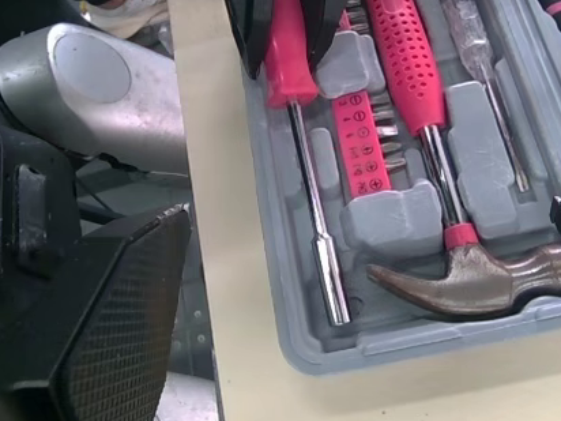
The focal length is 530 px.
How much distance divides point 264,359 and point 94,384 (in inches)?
6.05

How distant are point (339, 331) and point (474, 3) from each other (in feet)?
0.510

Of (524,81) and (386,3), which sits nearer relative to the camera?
(524,81)

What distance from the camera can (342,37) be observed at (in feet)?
0.763

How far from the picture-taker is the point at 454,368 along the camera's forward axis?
0.198 metres

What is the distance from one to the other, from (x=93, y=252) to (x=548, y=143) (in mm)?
182

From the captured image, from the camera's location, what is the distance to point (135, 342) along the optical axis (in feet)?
0.253

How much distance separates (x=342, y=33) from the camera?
0.233 meters

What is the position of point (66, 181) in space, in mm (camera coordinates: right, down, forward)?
(-129, -18, 333)

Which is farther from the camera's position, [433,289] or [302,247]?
[302,247]

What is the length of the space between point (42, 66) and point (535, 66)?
0.294 m

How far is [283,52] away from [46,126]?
21.3 cm

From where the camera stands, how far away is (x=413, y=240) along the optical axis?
0.202 metres

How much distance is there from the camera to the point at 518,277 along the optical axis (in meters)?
0.189

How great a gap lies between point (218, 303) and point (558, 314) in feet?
0.423

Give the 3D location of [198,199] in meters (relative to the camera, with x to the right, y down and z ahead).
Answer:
(-0.036, -0.005, 0.242)

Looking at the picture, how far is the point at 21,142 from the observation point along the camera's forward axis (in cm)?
30.6

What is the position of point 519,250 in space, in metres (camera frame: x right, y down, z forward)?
(0.091, 0.015, 0.197)

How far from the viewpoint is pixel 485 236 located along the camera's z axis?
0.199 meters

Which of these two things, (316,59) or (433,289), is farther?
(316,59)

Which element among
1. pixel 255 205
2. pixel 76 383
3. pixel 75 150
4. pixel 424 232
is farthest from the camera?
pixel 75 150

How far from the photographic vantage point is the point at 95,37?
1.257ft

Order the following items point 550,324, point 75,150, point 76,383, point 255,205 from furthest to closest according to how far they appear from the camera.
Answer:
point 75,150, point 255,205, point 550,324, point 76,383
